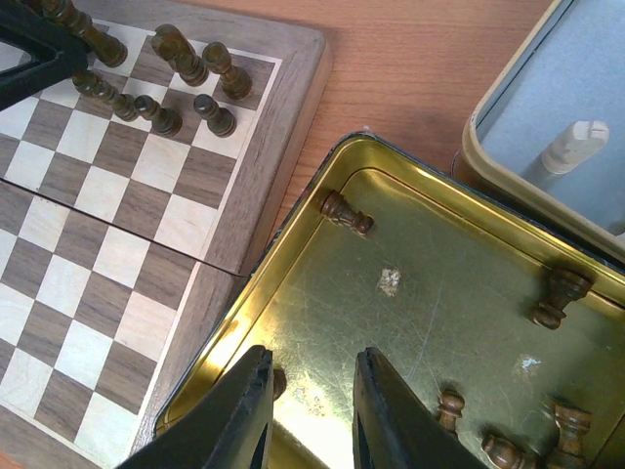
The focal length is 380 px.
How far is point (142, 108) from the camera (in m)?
0.199
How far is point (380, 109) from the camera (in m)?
0.224
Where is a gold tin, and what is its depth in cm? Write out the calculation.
Location: (472, 263)
Edge pixels: (251, 277), (552, 442)
Span in the image = sqrt((552 - 251)^2 + (442 - 277)^2) = 343 px
True span ≈ 16.0 cm
Depth = focal length * true span / span in the image = 380 * 16.0 / 343 = 17.7 cm
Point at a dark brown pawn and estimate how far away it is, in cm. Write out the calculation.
Location: (220, 119)
Edge pixels: (196, 97), (231, 132)
Span in the image = sqrt((231 - 196)^2 + (132 - 97)^2) = 49 px
True span ≈ 2.7 cm
Depth = focal length * true span / span in the image = 380 * 2.7 / 49 = 20.9 cm
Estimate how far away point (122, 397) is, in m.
0.205
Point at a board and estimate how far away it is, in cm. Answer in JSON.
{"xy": [129, 224], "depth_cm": 22.0}
